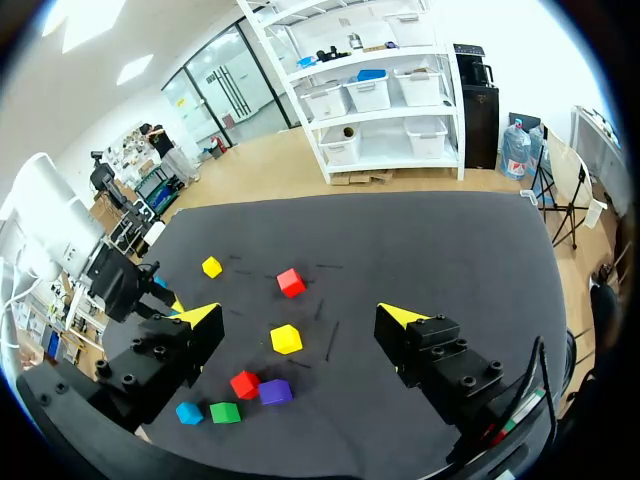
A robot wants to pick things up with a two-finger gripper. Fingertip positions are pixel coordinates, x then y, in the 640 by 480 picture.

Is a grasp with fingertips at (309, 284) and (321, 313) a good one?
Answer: No

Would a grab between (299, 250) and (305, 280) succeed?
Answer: No

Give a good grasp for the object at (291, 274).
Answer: [[279, 292], [309, 277]]

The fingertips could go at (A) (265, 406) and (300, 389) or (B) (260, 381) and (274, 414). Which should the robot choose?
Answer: A

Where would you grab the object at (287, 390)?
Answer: [[275, 375], [288, 410]]

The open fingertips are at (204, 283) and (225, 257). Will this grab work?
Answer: Yes

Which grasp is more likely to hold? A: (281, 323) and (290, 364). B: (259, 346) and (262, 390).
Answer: A

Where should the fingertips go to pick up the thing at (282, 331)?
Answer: [[270, 348], [312, 340]]

